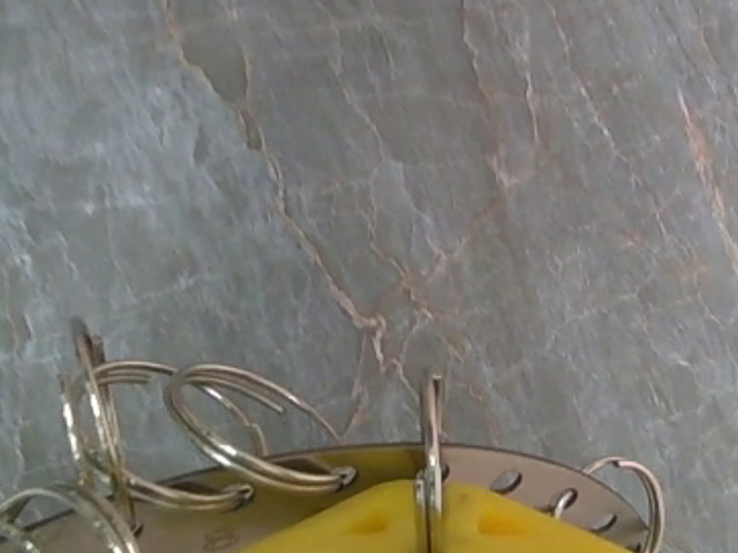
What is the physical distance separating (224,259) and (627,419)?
0.451 feet

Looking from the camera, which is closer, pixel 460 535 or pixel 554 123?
pixel 460 535

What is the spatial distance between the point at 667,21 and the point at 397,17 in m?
0.131

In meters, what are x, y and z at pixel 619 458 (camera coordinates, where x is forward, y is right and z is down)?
(0.243, 0.078, 0.056)

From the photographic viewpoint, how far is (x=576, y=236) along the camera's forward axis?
25.3 cm

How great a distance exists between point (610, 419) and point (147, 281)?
0.479 ft

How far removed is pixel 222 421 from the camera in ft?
0.616

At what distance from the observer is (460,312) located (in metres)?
0.226

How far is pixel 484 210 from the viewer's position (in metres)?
0.237

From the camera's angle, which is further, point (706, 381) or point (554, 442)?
point (706, 381)

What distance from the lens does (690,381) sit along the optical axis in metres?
0.267

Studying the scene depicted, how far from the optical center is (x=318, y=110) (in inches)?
8.47

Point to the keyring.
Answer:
(291, 476)

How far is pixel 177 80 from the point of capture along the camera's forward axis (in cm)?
19.7

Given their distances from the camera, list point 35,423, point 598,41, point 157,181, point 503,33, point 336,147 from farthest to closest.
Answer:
point 598,41
point 503,33
point 336,147
point 157,181
point 35,423

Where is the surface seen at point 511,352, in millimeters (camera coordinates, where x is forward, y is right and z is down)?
(231, 42, 22)

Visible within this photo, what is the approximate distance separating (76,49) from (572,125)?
15.6cm

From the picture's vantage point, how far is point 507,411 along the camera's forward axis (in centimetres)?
22.7

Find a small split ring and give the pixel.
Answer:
(432, 427)
